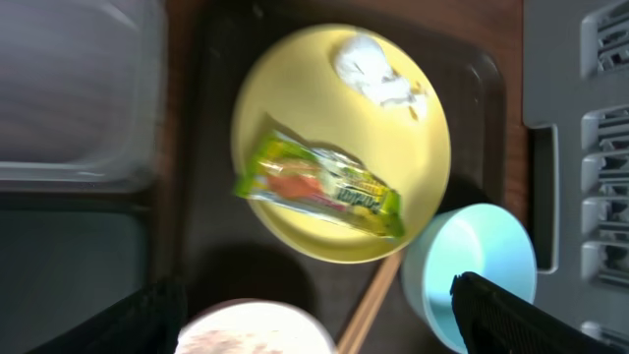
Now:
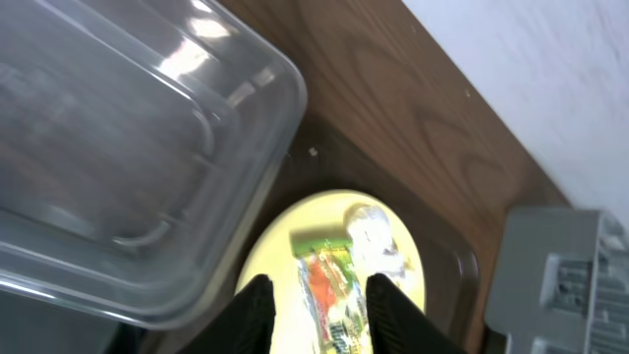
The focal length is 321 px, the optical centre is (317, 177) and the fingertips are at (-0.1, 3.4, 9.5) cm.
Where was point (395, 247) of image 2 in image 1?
[396, 73]
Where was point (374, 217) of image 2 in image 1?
[361, 48]
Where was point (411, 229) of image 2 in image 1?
[408, 52]
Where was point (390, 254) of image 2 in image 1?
[390, 81]
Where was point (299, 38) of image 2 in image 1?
out of view
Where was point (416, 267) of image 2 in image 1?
[428, 91]
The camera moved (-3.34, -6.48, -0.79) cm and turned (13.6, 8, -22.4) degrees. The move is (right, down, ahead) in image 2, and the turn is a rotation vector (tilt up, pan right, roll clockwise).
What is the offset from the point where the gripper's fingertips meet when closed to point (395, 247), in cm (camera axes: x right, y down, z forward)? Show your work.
In image 1: (396, 73)
Lens distortion: small
With the camera's turn undone = (396, 73) rotated by (-13.6, -8, 22.4) degrees = (366, 179)
Shift in y = 179 - 247 = -68 px
Pixels from centre = 179 - 177 = 2 px
Depth = (focal length * move down - pixels from centre * move ahead) / shift = (321 * (-6.48) - 2 * (-0.79)) / (-68) = (-2080.08 - (-1.58)) / (-68) = -2078.5 / (-68) = 30.6 cm
Right of the camera = (x - centre x) * depth / focal length = (395 - 317) * 30.6 / 321 = 7.4 cm
Down from the camera = (y - centre y) * depth / focal length = (247 - 177) * 30.6 / 321 = 6.7 cm
Offset = (right, down, depth) - fingertips = (7.4, 6.7, 30.6) - (-0.1, 3.4, 9.5) = (7.5, 3.3, 21.1) cm
Would the fingertips close on that exact spot? no
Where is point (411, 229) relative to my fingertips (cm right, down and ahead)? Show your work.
In image 1: (408, 52)
Lens distortion: small
With the camera's turn undone = (408, 52) rotated by (-13.6, -8, 22.4) degrees = (382, 166)
Shift in y = 166 - 229 = -63 px
Pixels from centre = 166 - 177 = -11 px
Depth = (focal length * move down - pixels from centre * move ahead) / shift = (321 * (-6.48) - (-11) * (-0.79)) / (-63) = (-2080.08 - 8.69) / (-63) = -2088.77 / (-63) = 33.2 cm
Right of the camera = (x - centre x) * depth / focal length = (411 - 317) * 33.2 / 321 = 9.7 cm
Down from the camera = (y - centre y) * depth / focal length = (229 - 177) * 33.2 / 321 = 5.4 cm
Offset = (right, down, depth) - fingertips = (9.7, 5.4, 33.2) - (-0.1, 3.4, 9.5) = (9.8, 2.0, 23.7) cm
Would the fingertips close on that exact spot? no
